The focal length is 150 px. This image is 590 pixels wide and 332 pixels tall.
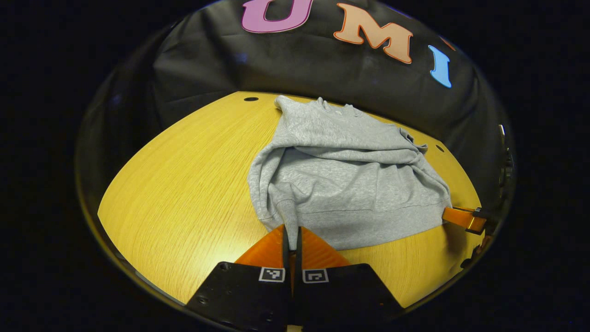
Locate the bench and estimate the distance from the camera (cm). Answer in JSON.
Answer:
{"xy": [175, 185], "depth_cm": 15.7}

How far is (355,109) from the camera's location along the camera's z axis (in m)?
0.39

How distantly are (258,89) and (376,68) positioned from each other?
469 mm

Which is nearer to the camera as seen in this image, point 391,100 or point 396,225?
point 396,225

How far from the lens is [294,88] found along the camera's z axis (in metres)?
0.48

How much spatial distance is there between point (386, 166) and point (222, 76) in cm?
67.8

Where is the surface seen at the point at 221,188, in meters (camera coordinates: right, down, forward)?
(-0.093, 0.028, 0.168)

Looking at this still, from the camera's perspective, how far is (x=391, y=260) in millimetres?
108

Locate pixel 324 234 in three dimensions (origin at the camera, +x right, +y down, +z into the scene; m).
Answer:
(0.029, 0.074, 0.132)

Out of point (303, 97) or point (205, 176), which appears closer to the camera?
point (205, 176)

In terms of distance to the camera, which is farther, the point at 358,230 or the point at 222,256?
the point at 358,230

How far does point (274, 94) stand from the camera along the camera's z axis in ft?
1.66

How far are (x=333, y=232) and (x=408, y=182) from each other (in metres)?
0.17

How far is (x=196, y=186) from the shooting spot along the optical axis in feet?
0.54

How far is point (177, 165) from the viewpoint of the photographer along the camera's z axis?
18.5 centimetres

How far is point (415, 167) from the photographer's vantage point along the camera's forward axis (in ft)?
0.71

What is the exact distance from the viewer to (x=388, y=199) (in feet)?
0.54

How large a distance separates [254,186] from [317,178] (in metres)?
0.08
